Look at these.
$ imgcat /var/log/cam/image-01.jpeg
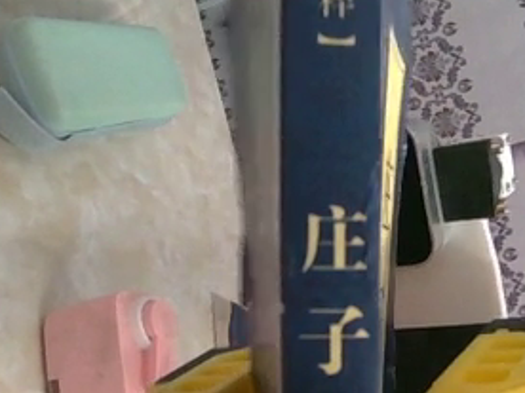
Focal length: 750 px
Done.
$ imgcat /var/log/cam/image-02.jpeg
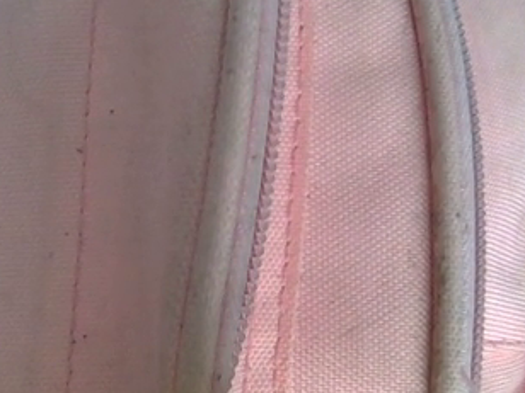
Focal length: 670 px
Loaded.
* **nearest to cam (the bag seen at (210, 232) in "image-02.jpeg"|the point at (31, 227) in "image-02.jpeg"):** the bag seen at (210, 232) in "image-02.jpeg"
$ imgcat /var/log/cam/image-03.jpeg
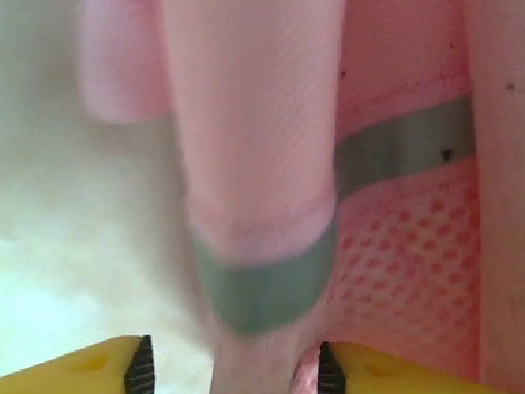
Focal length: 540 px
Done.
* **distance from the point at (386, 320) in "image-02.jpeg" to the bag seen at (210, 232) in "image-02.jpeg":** 0.04 m
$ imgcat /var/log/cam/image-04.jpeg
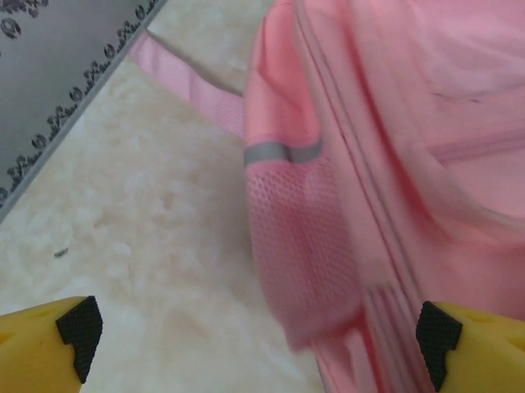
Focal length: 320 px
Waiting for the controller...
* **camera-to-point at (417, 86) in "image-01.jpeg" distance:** 0.79 m
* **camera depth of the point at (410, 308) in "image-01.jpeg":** 0.22 m
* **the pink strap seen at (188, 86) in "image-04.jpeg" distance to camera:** 0.26 m
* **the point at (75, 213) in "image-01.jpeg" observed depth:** 0.54 m
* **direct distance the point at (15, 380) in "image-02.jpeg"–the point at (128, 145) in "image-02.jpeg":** 0.04 m
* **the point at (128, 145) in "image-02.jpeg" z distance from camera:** 0.11 m
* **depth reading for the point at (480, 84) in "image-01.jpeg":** 0.76 m
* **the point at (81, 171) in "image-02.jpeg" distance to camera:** 0.11 m
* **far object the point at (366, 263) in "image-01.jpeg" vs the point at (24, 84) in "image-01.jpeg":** the point at (24, 84) in "image-01.jpeg"
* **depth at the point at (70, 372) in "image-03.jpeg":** 0.07 m
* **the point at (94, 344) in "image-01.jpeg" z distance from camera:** 0.45 m
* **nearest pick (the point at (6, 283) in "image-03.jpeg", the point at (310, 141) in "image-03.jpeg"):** the point at (310, 141) in "image-03.jpeg"
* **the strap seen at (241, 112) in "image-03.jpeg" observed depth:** 0.08 m
